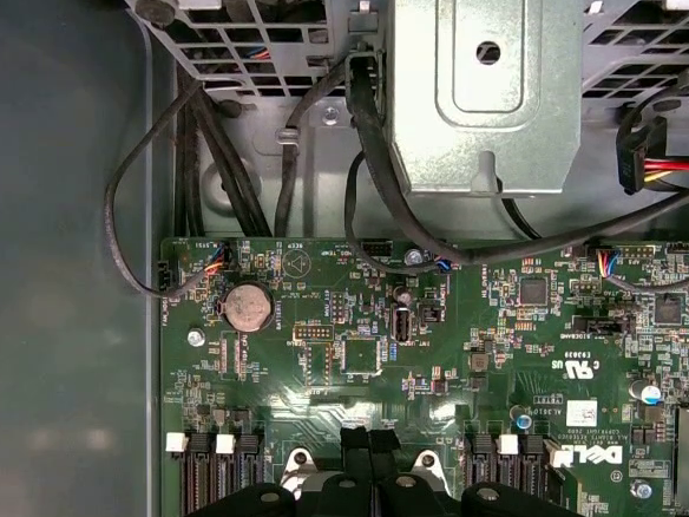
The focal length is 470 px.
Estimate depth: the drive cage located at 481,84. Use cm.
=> Roughly 11.9 cm from the viewpoint.
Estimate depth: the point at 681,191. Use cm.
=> Roughly 18.0 cm from the viewpoint.
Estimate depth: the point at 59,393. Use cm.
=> Roughly 13.8 cm from the viewpoint.
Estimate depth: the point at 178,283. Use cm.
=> Roughly 20.2 cm from the viewpoint.
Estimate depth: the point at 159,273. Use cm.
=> Roughly 19.6 cm from the viewpoint.
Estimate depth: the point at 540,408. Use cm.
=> Roughly 20.2 cm from the viewpoint.
